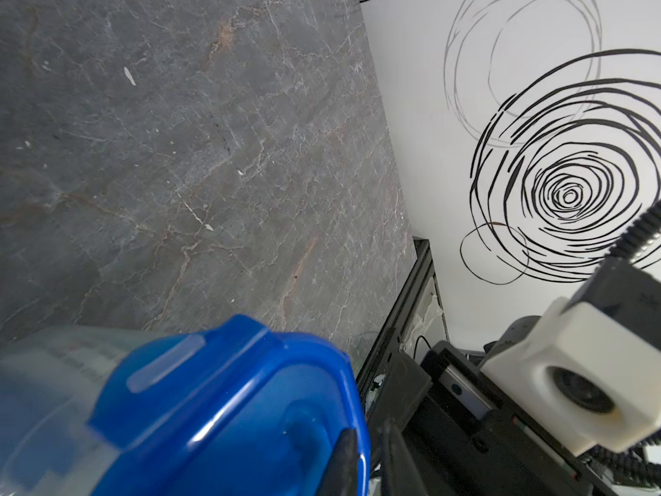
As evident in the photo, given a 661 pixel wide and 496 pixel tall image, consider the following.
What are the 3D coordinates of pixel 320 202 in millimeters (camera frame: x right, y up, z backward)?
(-8, 43, -337)

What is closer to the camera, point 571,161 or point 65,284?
point 65,284

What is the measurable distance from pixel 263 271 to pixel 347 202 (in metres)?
0.147

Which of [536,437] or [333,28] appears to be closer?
[536,437]

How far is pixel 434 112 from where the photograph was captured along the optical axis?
48.5 cm

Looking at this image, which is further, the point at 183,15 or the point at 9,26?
the point at 183,15

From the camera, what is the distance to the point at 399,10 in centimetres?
44.8

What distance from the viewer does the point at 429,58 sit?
1.494ft

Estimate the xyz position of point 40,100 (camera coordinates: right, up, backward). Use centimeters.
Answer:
(-13.1, 6.3, -16.6)

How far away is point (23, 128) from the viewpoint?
0.161m

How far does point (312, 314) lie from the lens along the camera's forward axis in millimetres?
320

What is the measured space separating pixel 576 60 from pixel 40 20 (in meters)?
0.499

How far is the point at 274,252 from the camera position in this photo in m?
0.281

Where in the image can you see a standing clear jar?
(8, 411)

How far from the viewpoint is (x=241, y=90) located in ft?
0.851

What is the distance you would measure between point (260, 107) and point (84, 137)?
13.0 centimetres

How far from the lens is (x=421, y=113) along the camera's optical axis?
1.622ft

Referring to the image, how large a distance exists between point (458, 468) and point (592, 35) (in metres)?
0.467
